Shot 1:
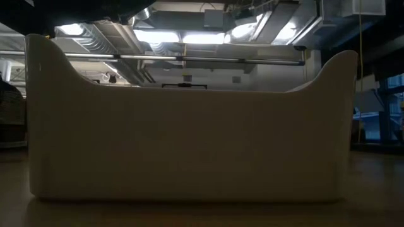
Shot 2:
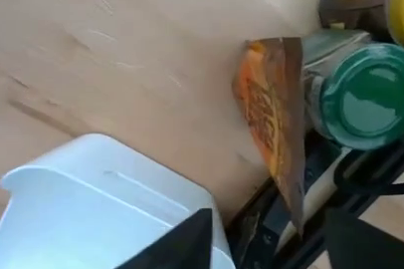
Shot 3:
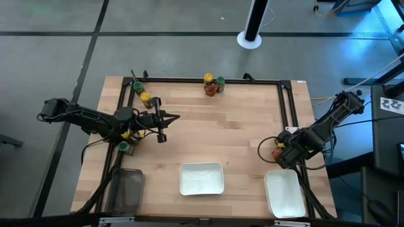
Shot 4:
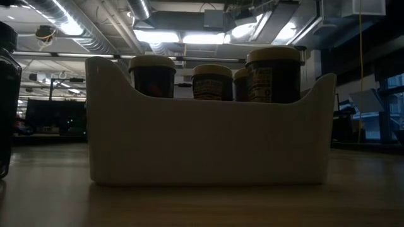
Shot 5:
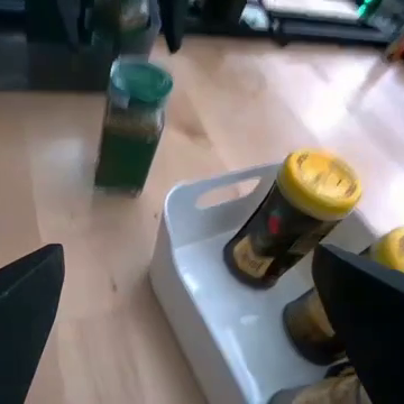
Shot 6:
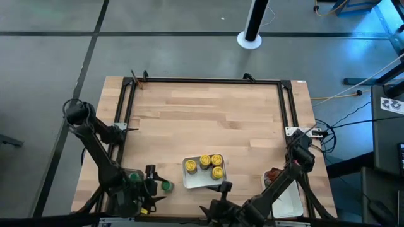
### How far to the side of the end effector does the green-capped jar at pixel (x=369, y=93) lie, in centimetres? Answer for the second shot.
Right by 4.0 centimetres

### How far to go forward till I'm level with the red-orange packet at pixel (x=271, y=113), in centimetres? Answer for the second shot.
5.3 centimetres

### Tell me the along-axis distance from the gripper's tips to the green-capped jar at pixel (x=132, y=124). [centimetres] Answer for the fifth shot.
15.5 centimetres

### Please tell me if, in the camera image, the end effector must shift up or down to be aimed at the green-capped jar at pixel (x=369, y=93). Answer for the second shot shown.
Up

